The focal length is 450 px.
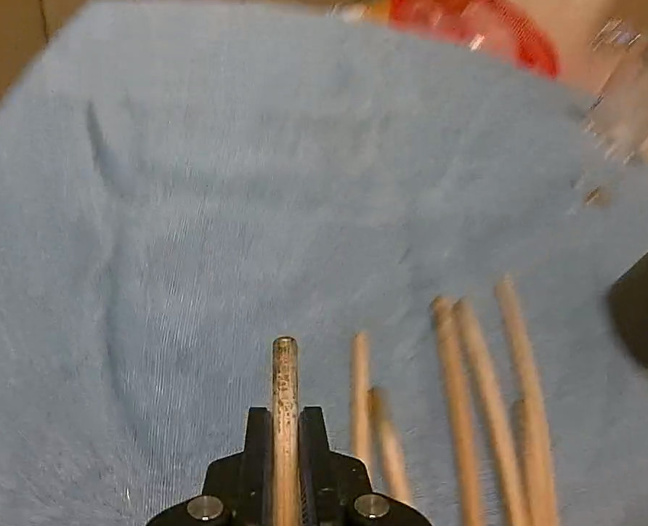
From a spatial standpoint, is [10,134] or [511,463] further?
[10,134]

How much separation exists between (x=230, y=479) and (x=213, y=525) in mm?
17

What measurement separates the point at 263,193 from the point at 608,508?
28.6cm

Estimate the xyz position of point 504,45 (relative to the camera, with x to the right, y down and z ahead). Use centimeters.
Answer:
(32.2, -38.3, 67.1)

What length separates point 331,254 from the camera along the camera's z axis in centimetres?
25.1

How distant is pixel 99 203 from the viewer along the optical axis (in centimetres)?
23.7

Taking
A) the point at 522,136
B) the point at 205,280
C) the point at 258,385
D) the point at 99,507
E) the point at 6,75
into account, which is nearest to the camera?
the point at 99,507

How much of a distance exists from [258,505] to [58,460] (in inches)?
5.19

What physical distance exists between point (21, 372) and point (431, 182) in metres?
0.281

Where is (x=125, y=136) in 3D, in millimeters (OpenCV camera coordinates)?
(-132, -89, 274)

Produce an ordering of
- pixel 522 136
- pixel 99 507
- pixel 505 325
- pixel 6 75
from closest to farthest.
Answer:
1. pixel 99 507
2. pixel 505 325
3. pixel 522 136
4. pixel 6 75

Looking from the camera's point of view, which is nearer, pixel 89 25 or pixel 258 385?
pixel 258 385

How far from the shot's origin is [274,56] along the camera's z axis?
37.2 cm

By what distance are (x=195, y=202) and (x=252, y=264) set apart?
2.15 inches

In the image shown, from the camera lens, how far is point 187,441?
17.5 cm

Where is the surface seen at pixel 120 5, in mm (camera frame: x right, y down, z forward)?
(-215, -295, 401)

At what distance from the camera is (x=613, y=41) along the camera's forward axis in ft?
1.227

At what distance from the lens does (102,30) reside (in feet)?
1.182

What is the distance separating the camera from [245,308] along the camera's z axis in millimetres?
219

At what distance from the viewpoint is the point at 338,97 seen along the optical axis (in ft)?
1.146

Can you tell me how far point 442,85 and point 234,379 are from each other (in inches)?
13.71

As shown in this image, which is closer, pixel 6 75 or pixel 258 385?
pixel 258 385

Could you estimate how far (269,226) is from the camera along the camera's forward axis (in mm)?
253
